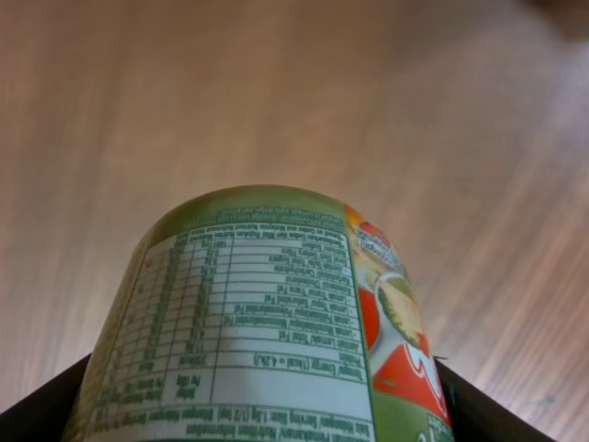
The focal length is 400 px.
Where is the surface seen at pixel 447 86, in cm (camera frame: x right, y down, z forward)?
(7.8, -6.9, 21.1)

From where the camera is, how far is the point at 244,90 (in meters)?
0.221

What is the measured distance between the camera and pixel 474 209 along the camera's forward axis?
224mm

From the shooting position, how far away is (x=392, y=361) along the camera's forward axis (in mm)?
64

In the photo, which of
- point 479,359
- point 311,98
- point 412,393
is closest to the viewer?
point 412,393

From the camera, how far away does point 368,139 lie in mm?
221

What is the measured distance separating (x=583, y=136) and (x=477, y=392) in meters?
0.191

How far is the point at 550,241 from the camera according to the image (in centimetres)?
22.4

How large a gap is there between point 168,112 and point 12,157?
114 millimetres

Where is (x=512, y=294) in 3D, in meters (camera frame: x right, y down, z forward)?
(0.121, 0.041, 0.233)

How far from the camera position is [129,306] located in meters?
0.072

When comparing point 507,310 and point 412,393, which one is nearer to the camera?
point 412,393

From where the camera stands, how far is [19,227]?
0.844 ft

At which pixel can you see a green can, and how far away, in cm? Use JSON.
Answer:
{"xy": [239, 306], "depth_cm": 6.2}

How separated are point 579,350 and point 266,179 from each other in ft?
0.660

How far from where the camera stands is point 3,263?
265 mm

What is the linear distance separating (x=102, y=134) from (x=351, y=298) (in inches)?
8.70

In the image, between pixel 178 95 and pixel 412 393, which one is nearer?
pixel 412 393
